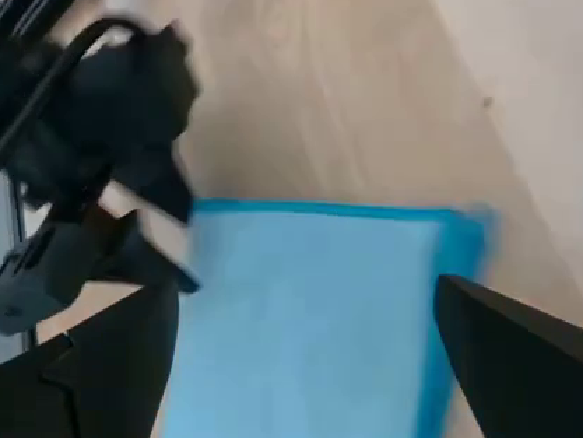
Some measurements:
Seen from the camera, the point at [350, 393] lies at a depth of 24 centimetres.
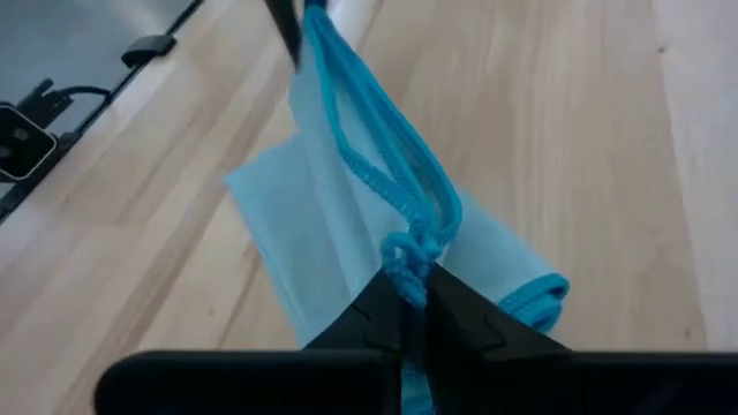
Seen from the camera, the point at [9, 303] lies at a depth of 23 centimetres.
